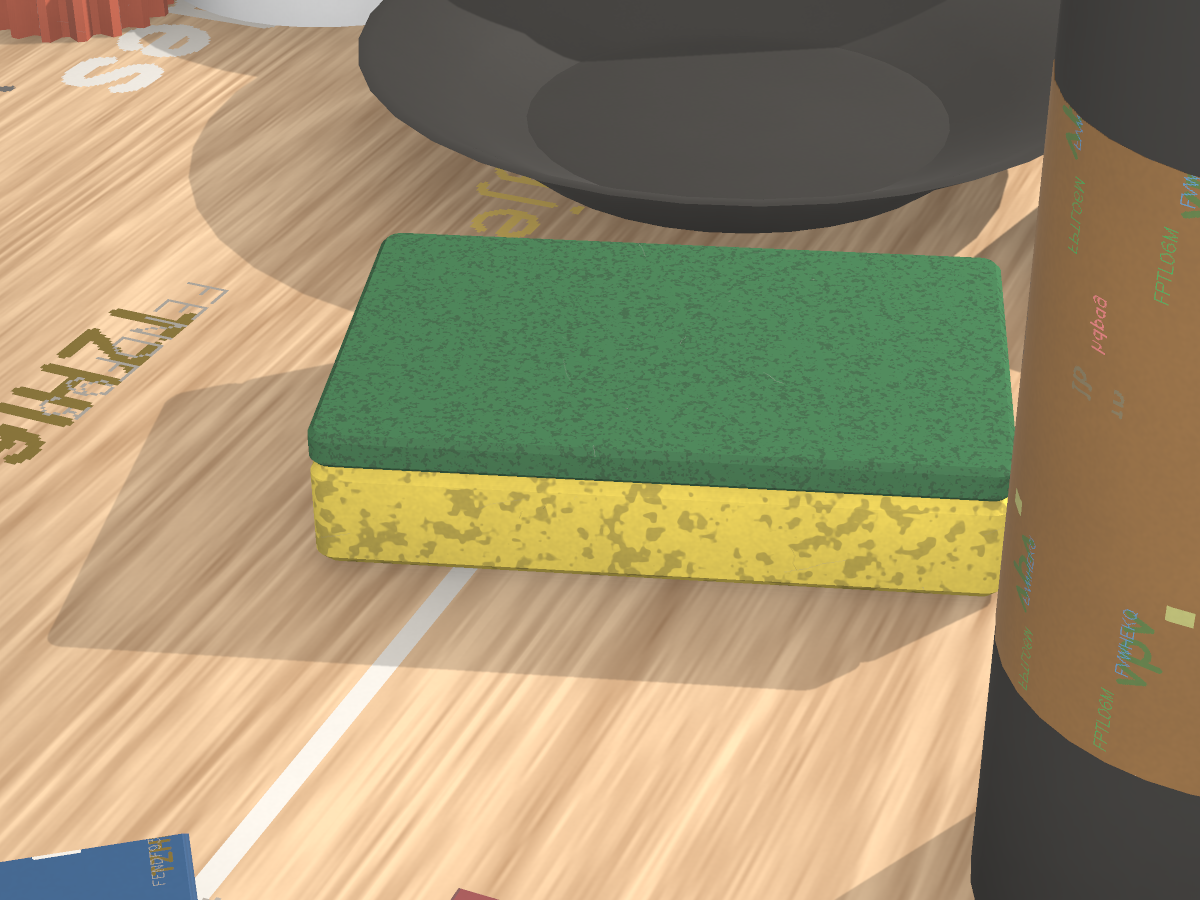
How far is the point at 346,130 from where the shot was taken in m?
0.522

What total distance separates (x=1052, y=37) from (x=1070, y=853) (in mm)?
277

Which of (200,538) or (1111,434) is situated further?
(200,538)

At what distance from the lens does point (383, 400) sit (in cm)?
37.5

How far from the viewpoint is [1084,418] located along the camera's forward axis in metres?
0.258

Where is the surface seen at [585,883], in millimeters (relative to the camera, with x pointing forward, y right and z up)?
(316, -2, -58)

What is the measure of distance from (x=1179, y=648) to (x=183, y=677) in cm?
15.8

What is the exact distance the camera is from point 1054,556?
0.270 meters

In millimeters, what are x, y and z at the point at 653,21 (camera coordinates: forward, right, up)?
(558, 13, 101)

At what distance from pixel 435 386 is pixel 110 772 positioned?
0.271 feet

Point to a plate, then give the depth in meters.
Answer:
(723, 99), 0.525 meters

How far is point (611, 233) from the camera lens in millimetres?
479

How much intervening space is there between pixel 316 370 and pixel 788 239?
0.104 m

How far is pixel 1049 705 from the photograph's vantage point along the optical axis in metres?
0.279

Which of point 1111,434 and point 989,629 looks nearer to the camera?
point 1111,434

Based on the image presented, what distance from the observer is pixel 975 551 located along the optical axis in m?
0.364

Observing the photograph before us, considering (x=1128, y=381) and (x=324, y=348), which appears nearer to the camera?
(x=1128, y=381)

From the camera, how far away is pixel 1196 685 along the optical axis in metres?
0.262
